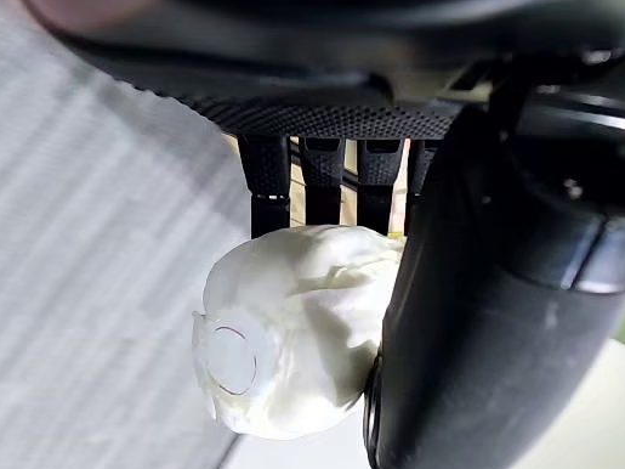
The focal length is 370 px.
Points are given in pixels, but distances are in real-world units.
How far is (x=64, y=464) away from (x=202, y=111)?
1.638m

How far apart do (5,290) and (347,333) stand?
102.6cm

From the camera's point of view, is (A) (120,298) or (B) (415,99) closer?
(B) (415,99)

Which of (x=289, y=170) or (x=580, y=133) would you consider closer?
(x=580, y=133)

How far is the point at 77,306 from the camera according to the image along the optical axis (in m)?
1.048

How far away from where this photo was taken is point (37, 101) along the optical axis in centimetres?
77.0

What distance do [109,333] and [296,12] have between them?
1335mm

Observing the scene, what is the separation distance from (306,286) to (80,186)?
96.7 cm

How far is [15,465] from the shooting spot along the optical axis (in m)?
1.102

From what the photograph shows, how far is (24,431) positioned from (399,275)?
1397 millimetres

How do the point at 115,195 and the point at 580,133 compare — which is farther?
the point at 115,195

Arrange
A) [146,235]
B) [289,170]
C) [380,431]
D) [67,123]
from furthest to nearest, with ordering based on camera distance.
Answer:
1. [146,235]
2. [67,123]
3. [289,170]
4. [380,431]

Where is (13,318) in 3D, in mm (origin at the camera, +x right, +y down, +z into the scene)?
(-675, 194, 918)

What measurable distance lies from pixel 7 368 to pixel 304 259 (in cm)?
115.8

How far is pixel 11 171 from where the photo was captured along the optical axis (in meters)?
0.787

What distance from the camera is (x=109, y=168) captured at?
946 millimetres

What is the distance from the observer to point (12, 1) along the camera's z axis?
0.673 m

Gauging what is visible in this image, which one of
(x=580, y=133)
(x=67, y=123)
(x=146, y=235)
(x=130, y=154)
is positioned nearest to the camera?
(x=580, y=133)

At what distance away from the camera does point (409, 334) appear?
6.1 cm

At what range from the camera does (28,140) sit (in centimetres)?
78.6

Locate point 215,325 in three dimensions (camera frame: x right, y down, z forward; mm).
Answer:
(-27, 26, 108)

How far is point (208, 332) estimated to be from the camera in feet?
0.359

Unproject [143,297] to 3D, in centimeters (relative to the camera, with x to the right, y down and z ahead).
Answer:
(-53.0, 20.1, 124.0)
